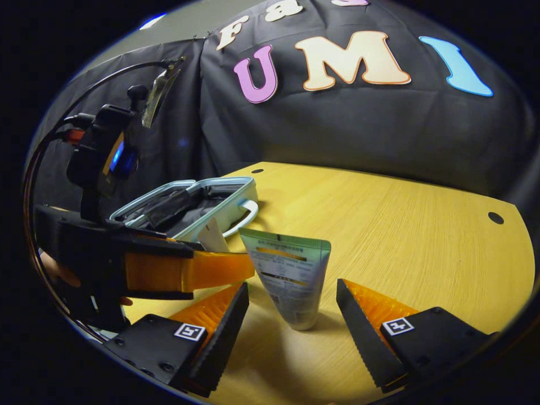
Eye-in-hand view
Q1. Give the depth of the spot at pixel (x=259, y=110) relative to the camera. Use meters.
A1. 0.712 metres

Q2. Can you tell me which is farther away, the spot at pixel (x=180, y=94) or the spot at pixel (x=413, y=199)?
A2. the spot at pixel (x=180, y=94)

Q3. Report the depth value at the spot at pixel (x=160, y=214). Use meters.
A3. 0.417 metres

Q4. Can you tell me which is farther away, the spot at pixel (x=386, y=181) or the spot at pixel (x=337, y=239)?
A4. the spot at pixel (x=386, y=181)

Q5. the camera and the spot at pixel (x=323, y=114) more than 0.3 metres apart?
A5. yep

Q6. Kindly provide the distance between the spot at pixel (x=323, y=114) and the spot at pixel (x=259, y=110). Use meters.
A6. 0.311 metres

